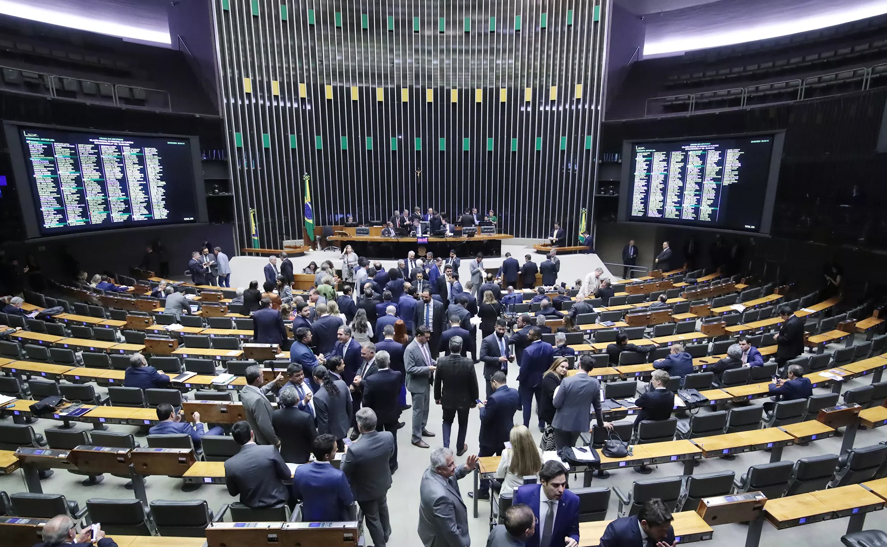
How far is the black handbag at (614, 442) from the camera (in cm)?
411.3
